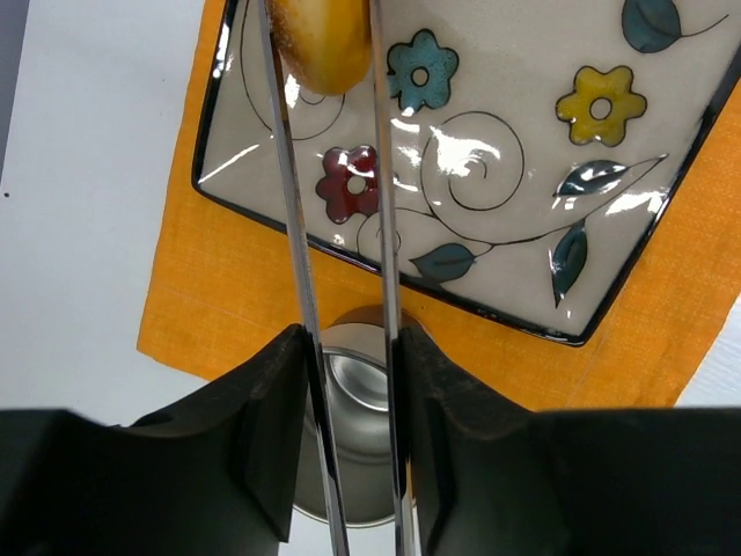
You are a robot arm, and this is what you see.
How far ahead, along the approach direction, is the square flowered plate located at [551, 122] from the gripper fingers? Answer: 9.6 cm
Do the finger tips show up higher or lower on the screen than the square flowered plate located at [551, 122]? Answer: Lower
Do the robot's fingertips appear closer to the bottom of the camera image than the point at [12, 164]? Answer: Yes
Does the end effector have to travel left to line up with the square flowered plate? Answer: No
